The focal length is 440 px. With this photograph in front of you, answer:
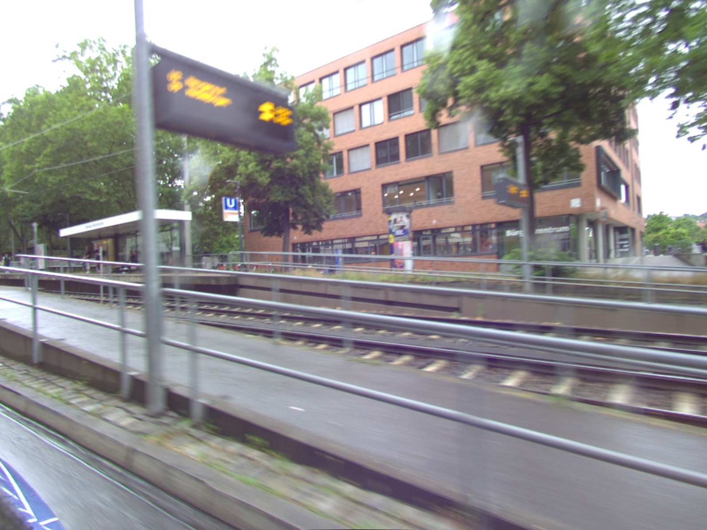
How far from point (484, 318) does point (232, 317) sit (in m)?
7.38

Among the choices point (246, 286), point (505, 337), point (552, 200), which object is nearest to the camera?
point (505, 337)

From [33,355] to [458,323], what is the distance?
8.28 m

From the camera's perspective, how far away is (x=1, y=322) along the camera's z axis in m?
7.13

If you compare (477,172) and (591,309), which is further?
(477,172)

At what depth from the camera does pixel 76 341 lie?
18.9 ft

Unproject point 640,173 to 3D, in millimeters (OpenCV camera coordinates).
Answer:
(33902, -10471, 51239)

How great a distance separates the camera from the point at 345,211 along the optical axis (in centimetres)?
4067

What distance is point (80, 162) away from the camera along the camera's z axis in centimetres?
3426

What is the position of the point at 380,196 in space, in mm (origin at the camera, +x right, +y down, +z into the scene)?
(2095, -5082, 33771)

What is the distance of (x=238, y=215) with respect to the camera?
65.7 ft

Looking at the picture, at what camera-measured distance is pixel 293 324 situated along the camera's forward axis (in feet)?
37.1

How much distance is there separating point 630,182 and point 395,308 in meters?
38.3

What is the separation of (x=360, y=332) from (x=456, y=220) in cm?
2181

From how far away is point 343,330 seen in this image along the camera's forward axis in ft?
33.0

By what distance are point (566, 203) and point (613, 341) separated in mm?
20753

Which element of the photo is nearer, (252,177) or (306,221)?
(252,177)

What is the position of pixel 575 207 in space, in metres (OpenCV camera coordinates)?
(12.97, -3.24, 25.41)

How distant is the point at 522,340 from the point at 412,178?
988 inches

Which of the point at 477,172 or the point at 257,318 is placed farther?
the point at 477,172

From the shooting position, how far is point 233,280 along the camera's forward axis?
683 inches

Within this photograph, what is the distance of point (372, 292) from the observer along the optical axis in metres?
13.4

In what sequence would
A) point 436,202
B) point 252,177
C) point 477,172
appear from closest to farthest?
point 252,177 < point 477,172 < point 436,202
